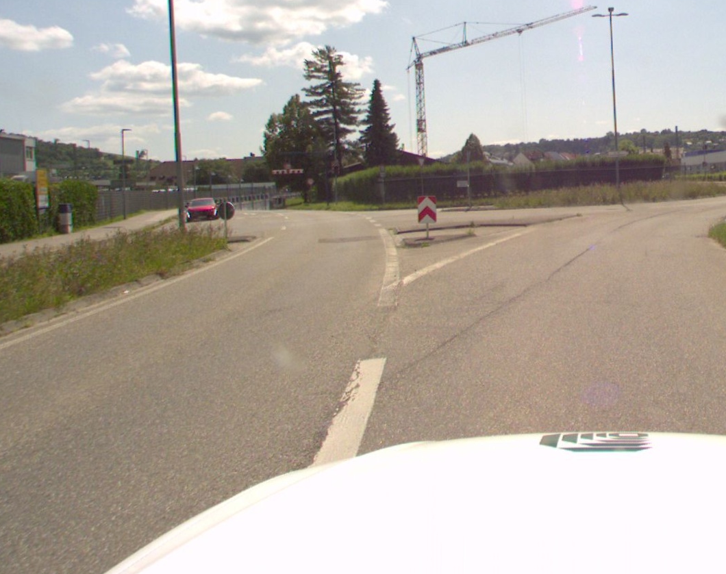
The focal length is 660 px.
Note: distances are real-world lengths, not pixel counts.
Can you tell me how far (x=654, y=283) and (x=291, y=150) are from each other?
7496 centimetres

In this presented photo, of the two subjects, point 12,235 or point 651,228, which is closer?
point 651,228

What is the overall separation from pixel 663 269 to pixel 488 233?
10435 millimetres

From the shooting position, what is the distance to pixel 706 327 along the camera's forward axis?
20.5 feet

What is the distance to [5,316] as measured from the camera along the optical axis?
993cm

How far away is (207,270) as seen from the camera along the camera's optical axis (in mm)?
15429

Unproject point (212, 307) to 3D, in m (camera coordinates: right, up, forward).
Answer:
(-1.82, -0.22, 10.10)

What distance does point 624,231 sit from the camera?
19015 millimetres

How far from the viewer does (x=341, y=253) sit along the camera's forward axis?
18.1m

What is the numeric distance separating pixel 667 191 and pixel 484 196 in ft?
47.7

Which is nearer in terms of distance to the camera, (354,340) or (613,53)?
(354,340)

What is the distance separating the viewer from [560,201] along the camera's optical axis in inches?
1297

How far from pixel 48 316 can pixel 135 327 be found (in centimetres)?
185

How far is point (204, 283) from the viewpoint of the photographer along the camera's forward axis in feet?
43.6

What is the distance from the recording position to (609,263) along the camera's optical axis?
11851 millimetres

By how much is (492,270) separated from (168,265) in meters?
6.14

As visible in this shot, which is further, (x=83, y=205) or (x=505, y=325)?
(x=83, y=205)

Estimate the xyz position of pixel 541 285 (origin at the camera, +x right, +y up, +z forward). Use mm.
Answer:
(2656, -31, 9945)

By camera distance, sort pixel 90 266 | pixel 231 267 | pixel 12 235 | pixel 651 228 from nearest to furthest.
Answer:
pixel 90 266 < pixel 231 267 < pixel 651 228 < pixel 12 235

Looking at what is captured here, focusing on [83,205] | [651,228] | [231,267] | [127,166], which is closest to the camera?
[231,267]

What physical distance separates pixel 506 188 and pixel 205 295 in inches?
1385

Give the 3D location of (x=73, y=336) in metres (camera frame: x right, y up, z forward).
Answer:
(-2.97, -0.45, 8.97)

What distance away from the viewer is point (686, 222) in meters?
20.4
